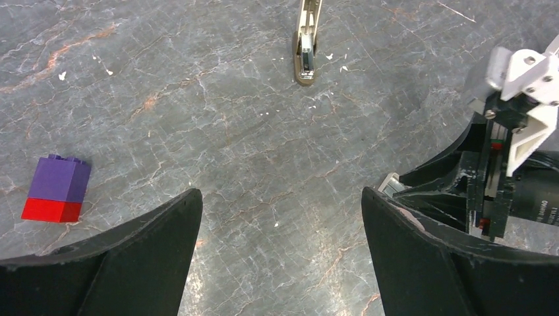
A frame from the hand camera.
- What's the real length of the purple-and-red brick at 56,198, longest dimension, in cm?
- 6.0 centimetres
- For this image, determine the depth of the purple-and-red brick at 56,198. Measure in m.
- 0.259 metres
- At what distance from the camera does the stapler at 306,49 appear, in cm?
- 34.8 centimetres
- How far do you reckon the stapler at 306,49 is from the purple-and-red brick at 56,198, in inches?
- 12.0 inches
